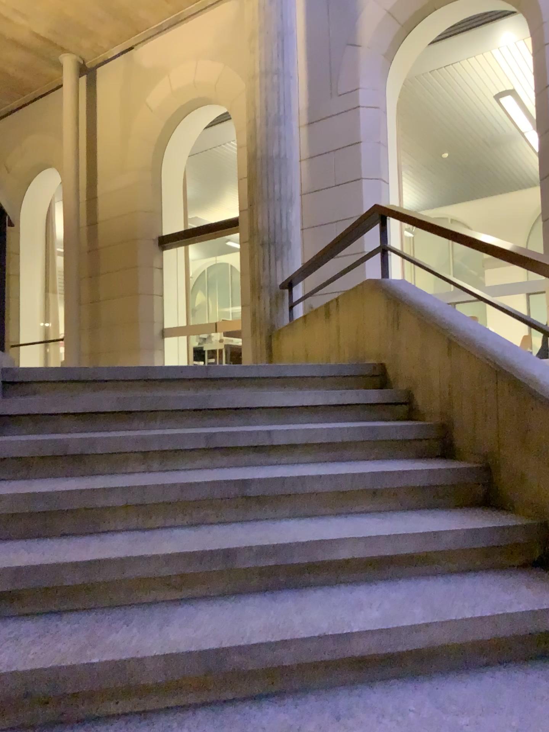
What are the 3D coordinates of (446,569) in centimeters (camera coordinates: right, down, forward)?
(55, 67, 195)

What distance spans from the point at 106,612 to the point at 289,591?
1.70 ft

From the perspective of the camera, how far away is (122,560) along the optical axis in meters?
1.76

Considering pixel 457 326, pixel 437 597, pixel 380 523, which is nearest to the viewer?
pixel 437 597

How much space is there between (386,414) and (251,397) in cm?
66

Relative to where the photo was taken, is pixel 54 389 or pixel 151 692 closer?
pixel 151 692

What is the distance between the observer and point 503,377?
228 cm

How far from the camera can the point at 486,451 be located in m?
2.40

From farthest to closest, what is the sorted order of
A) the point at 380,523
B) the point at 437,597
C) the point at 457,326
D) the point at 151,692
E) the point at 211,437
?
the point at 457,326, the point at 211,437, the point at 380,523, the point at 437,597, the point at 151,692

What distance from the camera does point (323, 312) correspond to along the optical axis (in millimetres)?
4422

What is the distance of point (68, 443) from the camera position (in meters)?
2.34

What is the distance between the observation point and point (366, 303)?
3.62 m

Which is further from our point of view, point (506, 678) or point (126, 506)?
point (126, 506)

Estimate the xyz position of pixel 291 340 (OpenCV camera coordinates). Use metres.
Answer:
(0.15, -0.14, 4.84)

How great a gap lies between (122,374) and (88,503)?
1.17m

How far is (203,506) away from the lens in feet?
7.15

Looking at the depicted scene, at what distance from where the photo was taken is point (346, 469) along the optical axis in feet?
7.75

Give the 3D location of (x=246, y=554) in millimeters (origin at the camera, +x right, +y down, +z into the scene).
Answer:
(-83, 597, 1850)

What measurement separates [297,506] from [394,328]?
1.35 metres

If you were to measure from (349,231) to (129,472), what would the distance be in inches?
97.8

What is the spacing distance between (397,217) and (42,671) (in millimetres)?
2647

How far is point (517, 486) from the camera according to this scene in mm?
2195
